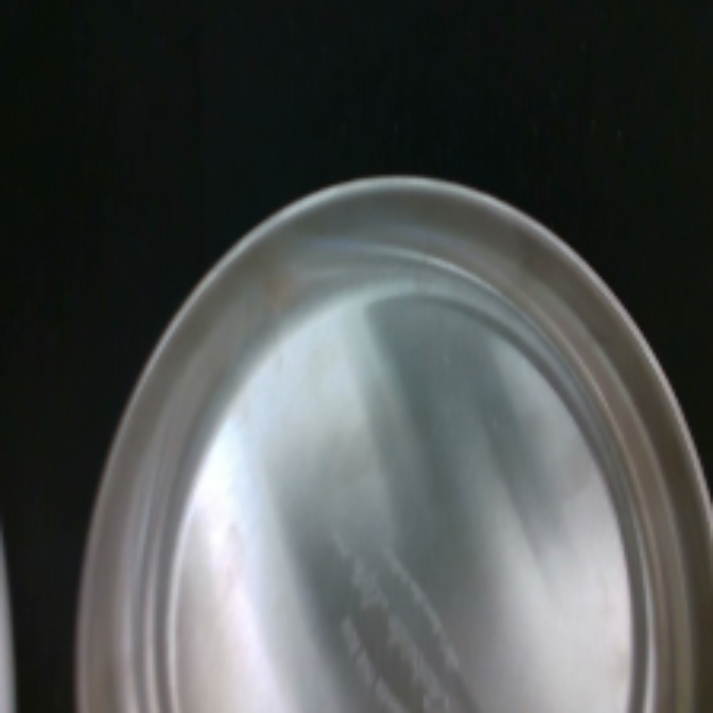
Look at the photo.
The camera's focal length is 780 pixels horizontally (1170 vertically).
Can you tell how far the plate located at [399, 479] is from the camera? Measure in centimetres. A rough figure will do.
Around 22 centimetres
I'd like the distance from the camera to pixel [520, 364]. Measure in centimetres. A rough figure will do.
Around 22 centimetres
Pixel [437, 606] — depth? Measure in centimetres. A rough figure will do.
Around 22 centimetres
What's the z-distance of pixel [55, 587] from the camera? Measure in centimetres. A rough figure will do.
Around 22 centimetres
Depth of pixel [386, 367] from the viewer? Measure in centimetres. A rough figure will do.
Around 22 centimetres
